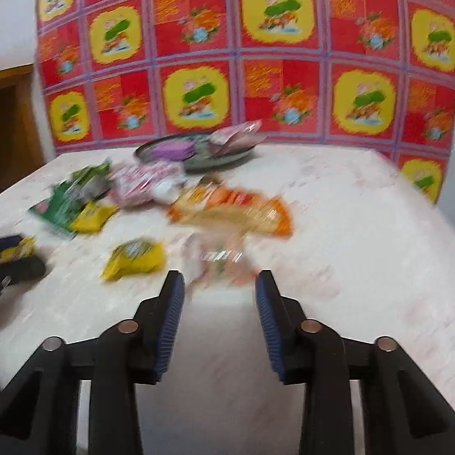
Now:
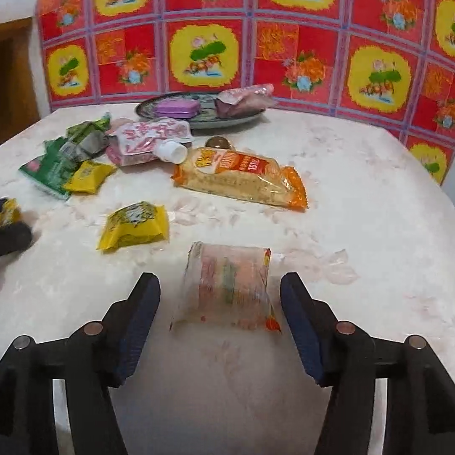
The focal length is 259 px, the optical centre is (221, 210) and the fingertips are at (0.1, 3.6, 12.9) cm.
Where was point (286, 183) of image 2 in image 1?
[273, 212]
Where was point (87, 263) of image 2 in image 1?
[91, 292]
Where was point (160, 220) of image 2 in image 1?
[157, 253]
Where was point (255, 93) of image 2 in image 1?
[243, 131]
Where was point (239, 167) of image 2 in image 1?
[226, 201]
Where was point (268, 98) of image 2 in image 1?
[256, 134]
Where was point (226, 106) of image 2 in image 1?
[217, 145]
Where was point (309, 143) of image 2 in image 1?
[299, 173]
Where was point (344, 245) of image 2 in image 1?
[330, 262]
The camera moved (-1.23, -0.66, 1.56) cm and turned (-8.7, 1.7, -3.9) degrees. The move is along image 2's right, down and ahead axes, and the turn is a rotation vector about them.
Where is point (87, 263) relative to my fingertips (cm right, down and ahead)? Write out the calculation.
Same point in image 1: (91, 292)
Lens distortion: too large to triangulate
Estimated depth ≈ 13.7 cm
Right of the camera ≈ -7.9 cm
Down from the camera ≈ 3.2 cm
Offset = (right, down, depth) - fingertips = (-7.9, 3.2, 13.7) - (0.1, 3.6, 12.9) = (-8.0, -0.4, 0.8) cm
Between the fingers? no
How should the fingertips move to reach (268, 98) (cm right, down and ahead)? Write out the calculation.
Same point in image 1: (256, 134)
Lens distortion: too large to triangulate
Estimated depth ≈ 28.2 cm
Right of the camera ≈ 5.6 cm
Down from the camera ≈ -13.3 cm
Offset = (right, down, depth) - fingertips = (5.6, -13.3, 28.2) - (0.1, 3.6, 12.9) = (5.5, -16.9, 15.3) cm
Between the fingers? no
